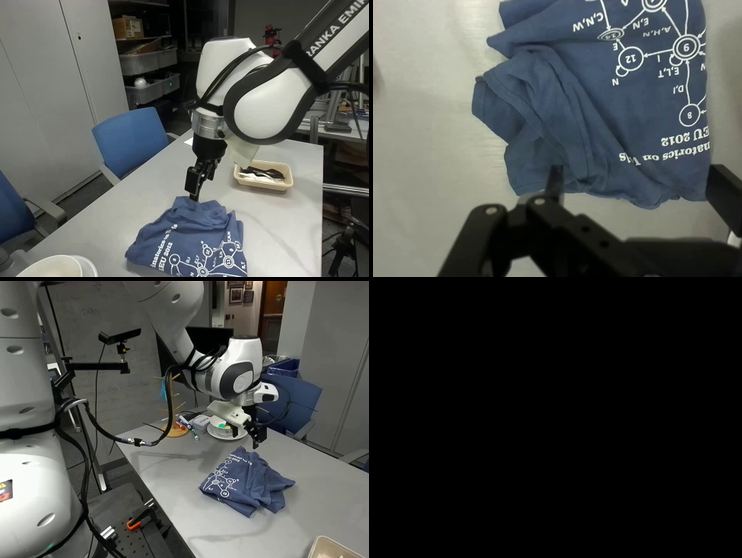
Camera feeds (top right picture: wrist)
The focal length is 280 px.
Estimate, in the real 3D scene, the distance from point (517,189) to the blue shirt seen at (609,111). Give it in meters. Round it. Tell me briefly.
Looks like 0.18 meters.
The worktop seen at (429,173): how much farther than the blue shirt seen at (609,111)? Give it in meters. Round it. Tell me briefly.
Just about 0.10 meters.
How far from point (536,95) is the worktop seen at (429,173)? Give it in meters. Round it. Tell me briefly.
0.22 meters or so.
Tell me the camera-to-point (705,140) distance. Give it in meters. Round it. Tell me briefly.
It's 0.34 meters away.
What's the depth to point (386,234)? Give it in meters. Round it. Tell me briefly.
I'd estimate 0.49 meters.
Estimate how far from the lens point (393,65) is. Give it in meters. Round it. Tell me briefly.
0.36 meters.
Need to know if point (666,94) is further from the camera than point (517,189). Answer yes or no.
no
